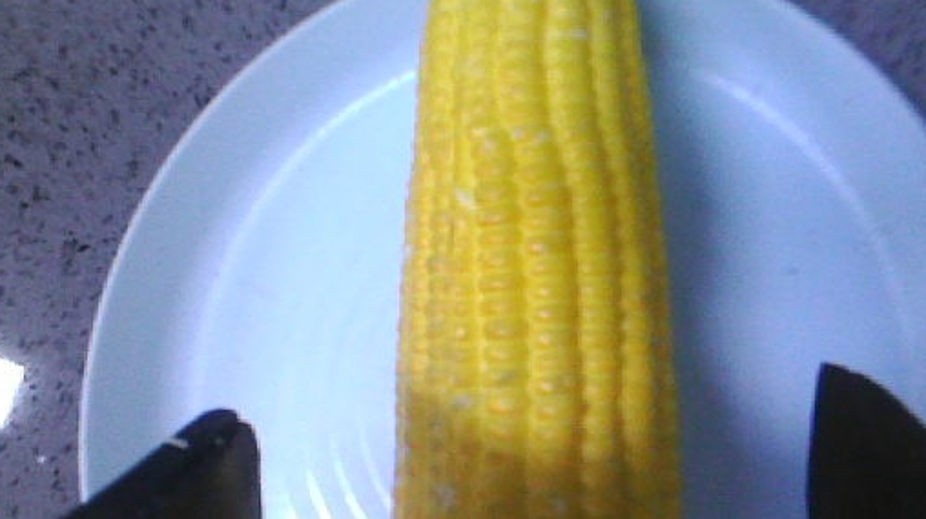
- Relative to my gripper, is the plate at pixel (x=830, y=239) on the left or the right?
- Horizontally, the plate at pixel (x=830, y=239) is offset from the gripper to the right.
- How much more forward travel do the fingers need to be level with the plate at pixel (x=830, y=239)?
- Measured along the approach axis, the fingertips are short of the plate at pixel (x=830, y=239) by 65 millimeters.
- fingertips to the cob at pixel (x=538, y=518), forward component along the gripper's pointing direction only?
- Depth-wise, along the approach, the cob at pixel (x=538, y=518) lies in front of the fingers by 10 millimeters.
